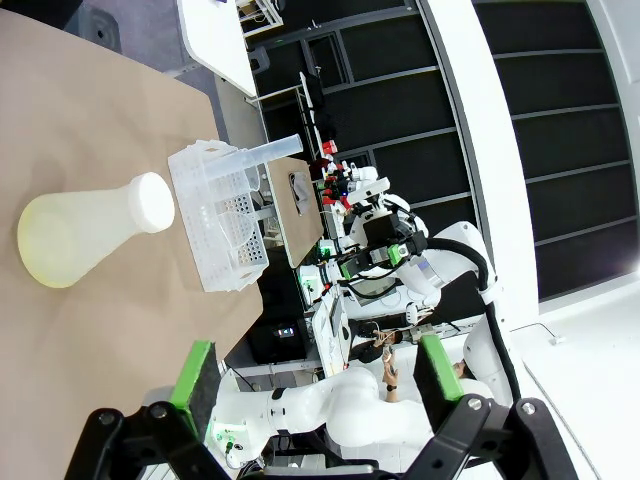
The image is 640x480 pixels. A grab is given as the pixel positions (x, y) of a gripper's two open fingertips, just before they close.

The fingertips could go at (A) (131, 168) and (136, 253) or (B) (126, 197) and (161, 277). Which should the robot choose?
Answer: A

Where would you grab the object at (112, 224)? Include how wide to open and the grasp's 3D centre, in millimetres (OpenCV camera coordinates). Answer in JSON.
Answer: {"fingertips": [[125, 168], [140, 251]], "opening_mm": 77, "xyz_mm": [-167, -34, 294]}

